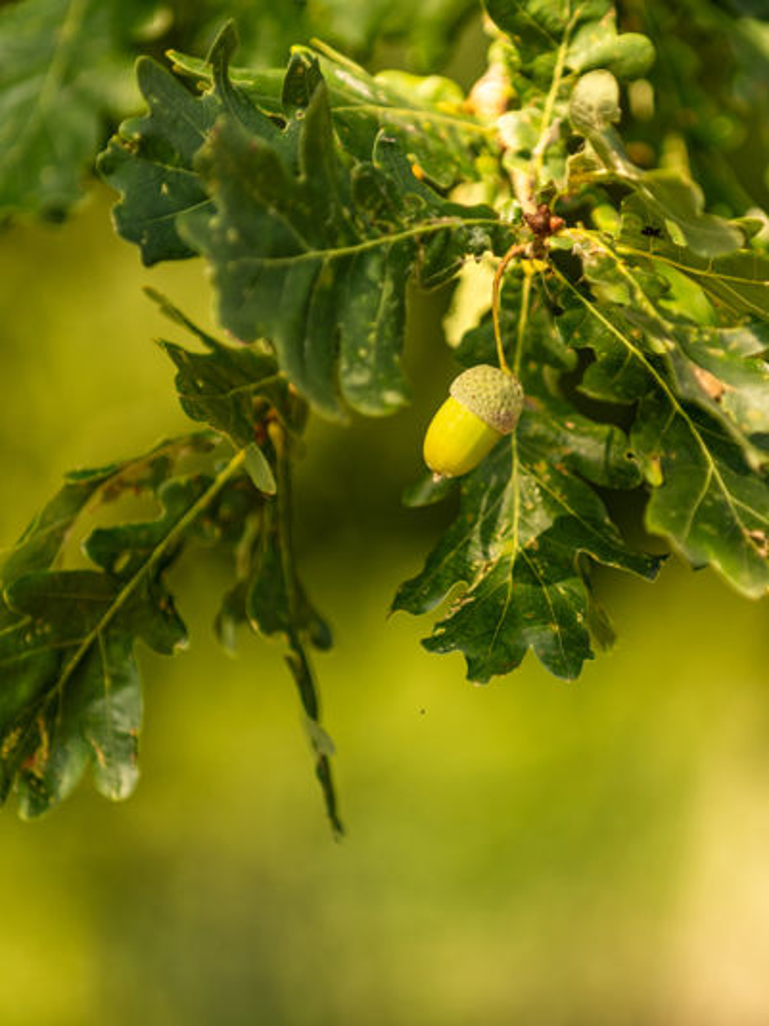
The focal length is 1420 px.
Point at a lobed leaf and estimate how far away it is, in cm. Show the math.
Position in the image: (528, 547)
Endpoints: (470, 677), (585, 420)
Size in the image = √((585 - 470)² + (677 - 420)²) = 282 px
True size ≈ 5.8 cm
Distance from the camera = focal length × true size / size in the image = 1420 × 5.8 / 282 = 29.2 cm
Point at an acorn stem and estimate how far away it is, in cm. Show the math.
Position in the image: (497, 300)
Endpoints: (501, 369), (511, 246)
Size in the image = √((511 - 501)² + (369 - 246)²) = 123 px
True size ≈ 2.5 cm
Distance from the camera = focal length × true size / size in the image = 1420 × 2.5 / 123 = 28.9 cm
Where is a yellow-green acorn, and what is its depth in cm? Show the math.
Position in the image: (472, 420)
Endpoints: (434, 472), (509, 373)
Size in the image = √((509 - 434)² + (472 - 373)²) = 124 px
True size ≈ 2.4 cm
Distance from the camera = focal length × true size / size in the image = 1420 × 2.4 / 124 = 27.5 cm
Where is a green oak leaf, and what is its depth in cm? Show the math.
Position in the image: (282, 606)
Endpoints: (279, 442), (340, 833)
Size in the image = √((340 - 279)² + (833 - 442)²) = 396 px
True size ≈ 9.3 cm
Distance from the camera = focal length × true size / size in the image = 1420 × 9.3 / 396 = 33.3 cm
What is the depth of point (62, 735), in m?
0.310
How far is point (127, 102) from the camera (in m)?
0.396
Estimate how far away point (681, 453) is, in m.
0.273
